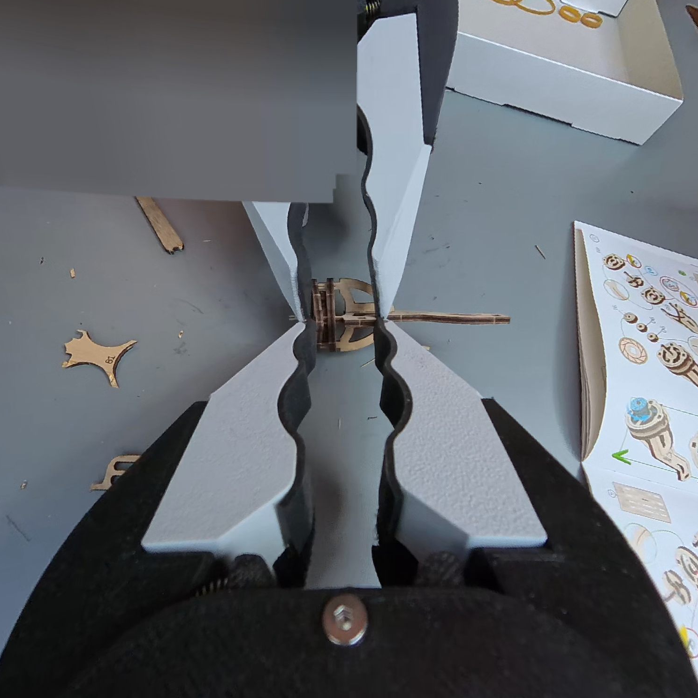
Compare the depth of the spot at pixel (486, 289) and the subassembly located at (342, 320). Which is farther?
The spot at pixel (486, 289)
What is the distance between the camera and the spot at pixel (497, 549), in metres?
0.062 metres
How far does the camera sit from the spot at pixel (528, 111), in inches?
11.0 inches
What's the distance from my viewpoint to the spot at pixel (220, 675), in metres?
0.045 metres
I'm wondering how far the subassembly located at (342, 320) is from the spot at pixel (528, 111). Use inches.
9.7 inches
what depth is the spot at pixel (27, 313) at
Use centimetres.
16.2 centimetres
